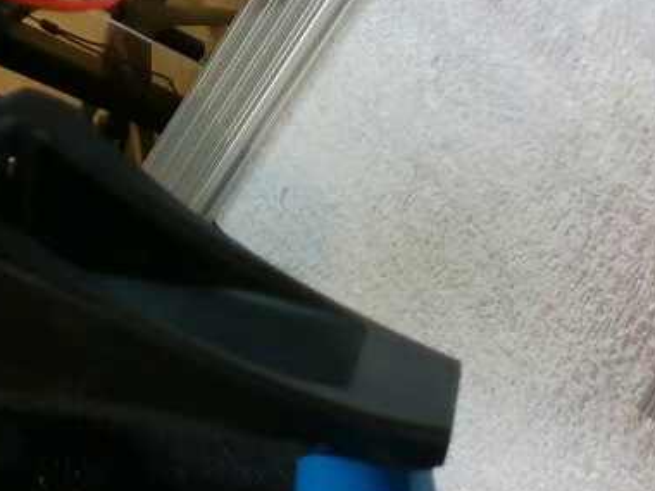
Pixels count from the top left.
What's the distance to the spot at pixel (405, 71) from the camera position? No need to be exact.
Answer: 55 cm.
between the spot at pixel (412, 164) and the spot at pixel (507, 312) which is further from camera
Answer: The spot at pixel (412, 164).
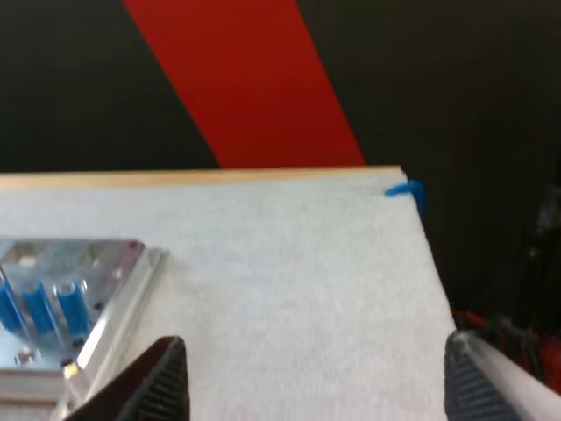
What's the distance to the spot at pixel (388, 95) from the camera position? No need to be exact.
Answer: 107 cm.
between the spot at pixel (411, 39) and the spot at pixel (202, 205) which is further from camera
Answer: The spot at pixel (411, 39).
